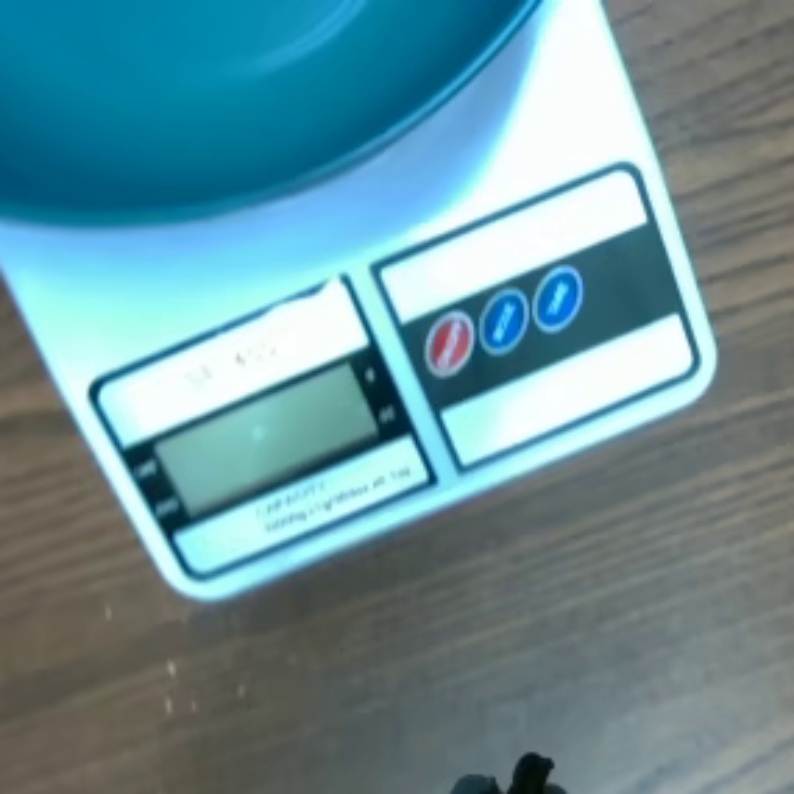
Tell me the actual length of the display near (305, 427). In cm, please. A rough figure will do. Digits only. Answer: 5
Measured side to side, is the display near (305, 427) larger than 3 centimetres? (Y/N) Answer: N
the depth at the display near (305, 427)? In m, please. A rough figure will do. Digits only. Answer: 0.22
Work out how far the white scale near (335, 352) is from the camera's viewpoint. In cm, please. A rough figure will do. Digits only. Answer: 22
